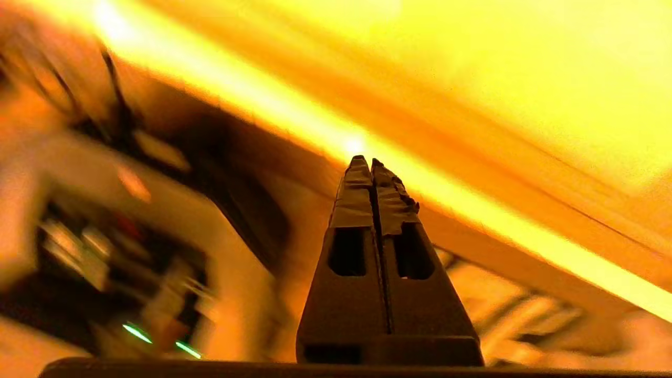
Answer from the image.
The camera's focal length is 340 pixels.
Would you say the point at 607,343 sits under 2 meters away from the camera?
yes
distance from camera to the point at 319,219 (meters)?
0.740 meters
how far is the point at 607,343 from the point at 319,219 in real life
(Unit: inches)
28.4 inches
